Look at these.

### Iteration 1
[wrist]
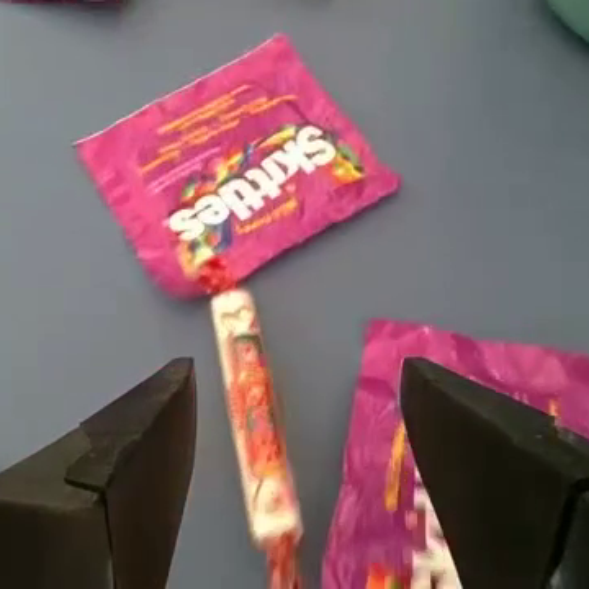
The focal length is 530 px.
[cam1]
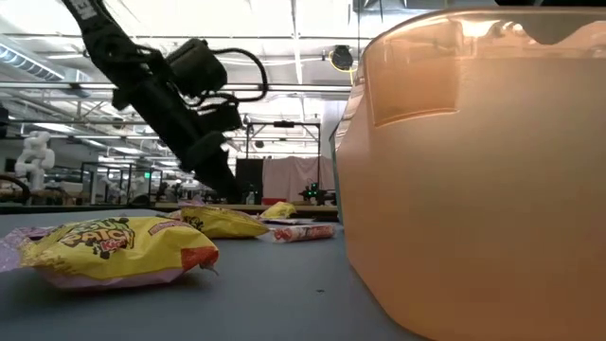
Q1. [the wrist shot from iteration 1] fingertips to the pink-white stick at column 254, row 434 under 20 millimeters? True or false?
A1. false


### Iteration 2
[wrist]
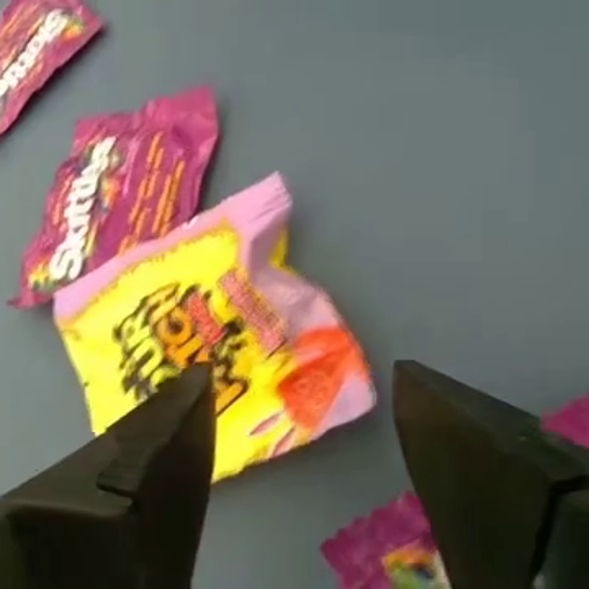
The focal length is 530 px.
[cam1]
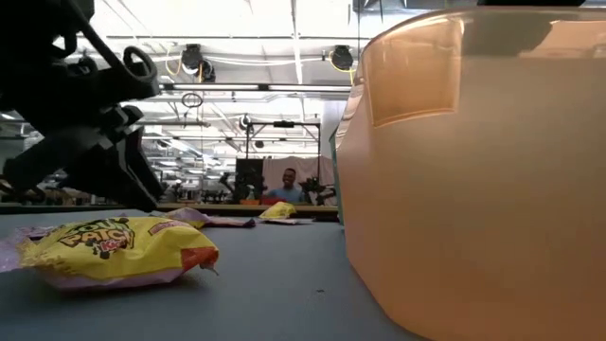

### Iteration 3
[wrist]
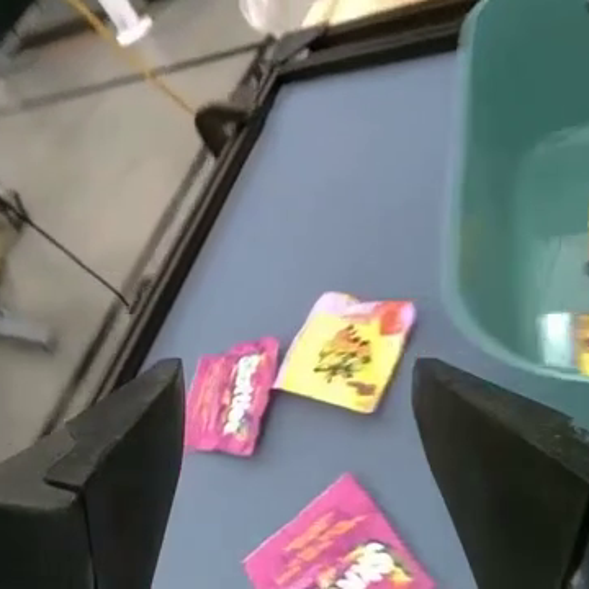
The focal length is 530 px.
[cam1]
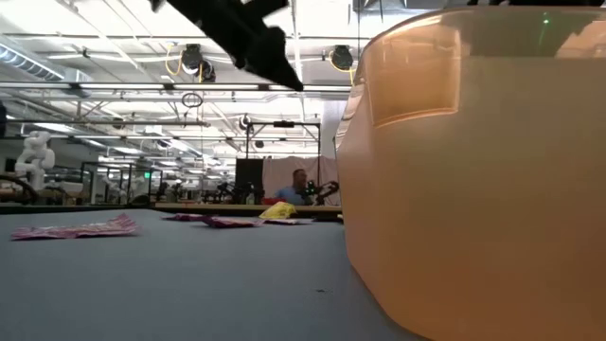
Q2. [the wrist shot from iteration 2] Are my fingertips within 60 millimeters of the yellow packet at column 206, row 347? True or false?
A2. true

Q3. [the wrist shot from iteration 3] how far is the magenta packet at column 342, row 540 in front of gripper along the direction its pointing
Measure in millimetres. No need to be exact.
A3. approx. 126 millimeters

